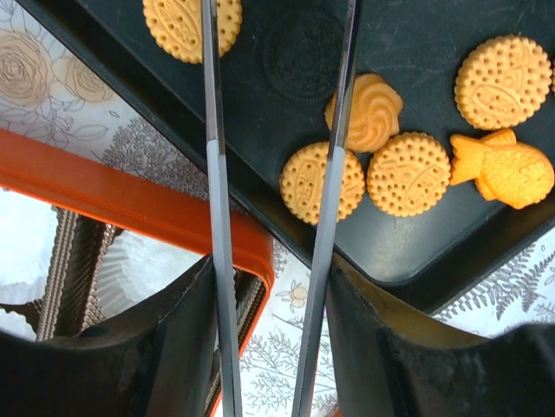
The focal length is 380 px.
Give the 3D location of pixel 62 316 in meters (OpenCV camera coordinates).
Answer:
(-0.122, 0.061, 0.209)

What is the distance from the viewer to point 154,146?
218 millimetres

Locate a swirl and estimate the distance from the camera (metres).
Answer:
[371, 112], 0.199 metres

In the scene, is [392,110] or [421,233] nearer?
[392,110]

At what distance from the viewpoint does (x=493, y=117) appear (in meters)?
0.203

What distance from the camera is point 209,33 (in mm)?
144

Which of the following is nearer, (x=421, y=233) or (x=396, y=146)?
(x=396, y=146)

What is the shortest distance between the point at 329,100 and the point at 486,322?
0.194 m

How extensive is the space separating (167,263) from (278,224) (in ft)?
0.263

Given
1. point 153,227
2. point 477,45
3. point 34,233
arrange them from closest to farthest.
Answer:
point 153,227, point 477,45, point 34,233

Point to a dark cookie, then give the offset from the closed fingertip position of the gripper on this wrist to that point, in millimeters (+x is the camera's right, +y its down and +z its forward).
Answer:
(303, 54), offset (16, -101, 48)

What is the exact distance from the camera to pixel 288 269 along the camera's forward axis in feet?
0.814

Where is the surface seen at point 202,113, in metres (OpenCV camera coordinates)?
(-0.042, -0.053, 0.211)

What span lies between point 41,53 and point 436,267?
10.40 inches

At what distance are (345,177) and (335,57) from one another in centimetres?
6.4

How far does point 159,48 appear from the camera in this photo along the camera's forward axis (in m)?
0.199

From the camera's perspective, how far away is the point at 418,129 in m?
0.215

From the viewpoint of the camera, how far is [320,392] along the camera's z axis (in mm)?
286

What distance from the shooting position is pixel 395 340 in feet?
0.207
